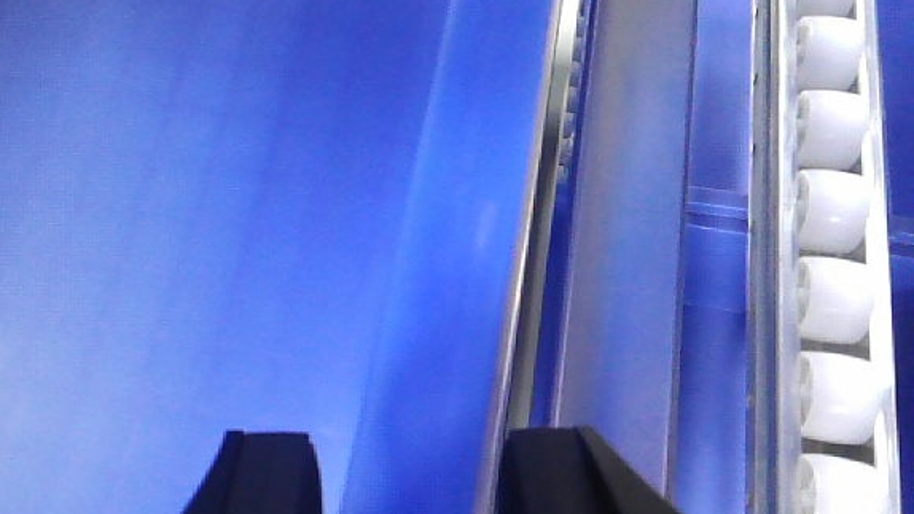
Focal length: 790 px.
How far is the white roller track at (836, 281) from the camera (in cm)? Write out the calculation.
Physical size ≈ 3.9 cm
Edges: (779, 284), (889, 279)
Size in the image = sqrt((889 - 779)^2 + (284 - 279)^2) = 110 px
Distance from the camera = focal length * physical size / size in the image = 790 * 3.9 / 110 = 28.0 cm
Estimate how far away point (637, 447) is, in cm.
21.5
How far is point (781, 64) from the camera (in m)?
0.33
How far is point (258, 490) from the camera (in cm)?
9.7
